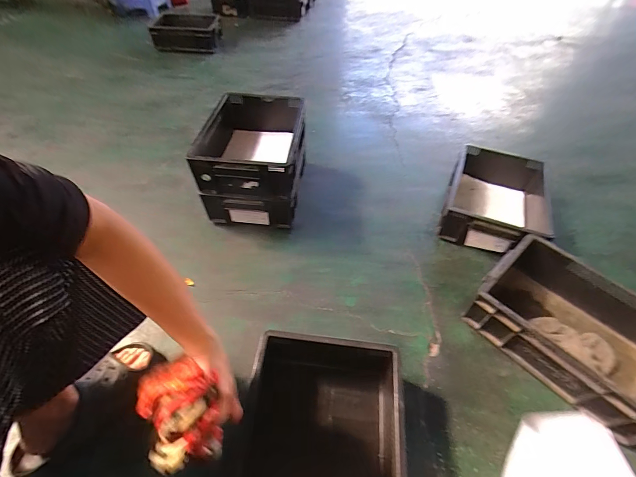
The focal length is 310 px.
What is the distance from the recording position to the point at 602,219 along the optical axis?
0.920m

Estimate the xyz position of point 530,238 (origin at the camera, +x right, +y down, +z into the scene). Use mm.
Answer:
(493, -1, 712)

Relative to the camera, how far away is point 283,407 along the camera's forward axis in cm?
57.9

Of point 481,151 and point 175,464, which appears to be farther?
point 481,151

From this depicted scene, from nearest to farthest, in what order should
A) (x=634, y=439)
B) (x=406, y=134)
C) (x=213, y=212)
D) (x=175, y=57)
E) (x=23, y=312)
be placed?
1. (x=23, y=312)
2. (x=634, y=439)
3. (x=213, y=212)
4. (x=406, y=134)
5. (x=175, y=57)

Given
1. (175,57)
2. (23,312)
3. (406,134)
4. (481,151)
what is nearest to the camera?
(23,312)

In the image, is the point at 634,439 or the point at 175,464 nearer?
the point at 175,464

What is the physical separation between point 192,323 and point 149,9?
255.7 centimetres

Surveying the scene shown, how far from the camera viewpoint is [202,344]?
0.414 m

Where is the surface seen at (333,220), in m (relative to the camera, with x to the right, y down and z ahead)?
(0.045, -0.054, 0.908)

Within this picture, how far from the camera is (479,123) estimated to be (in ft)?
4.086

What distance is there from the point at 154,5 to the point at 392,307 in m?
2.610

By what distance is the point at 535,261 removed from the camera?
0.717 metres

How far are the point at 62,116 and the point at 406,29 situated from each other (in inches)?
74.16

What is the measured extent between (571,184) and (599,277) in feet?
1.657

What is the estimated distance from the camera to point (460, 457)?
21.04 inches

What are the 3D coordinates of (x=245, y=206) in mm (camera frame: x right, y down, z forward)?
(-187, -84, 798)

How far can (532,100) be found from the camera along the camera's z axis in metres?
1.388

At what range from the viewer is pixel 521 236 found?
2.402ft

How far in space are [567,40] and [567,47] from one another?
84mm

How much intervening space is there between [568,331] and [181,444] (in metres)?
0.747

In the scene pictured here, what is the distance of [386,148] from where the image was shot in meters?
1.144

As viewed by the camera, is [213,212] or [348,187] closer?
[213,212]
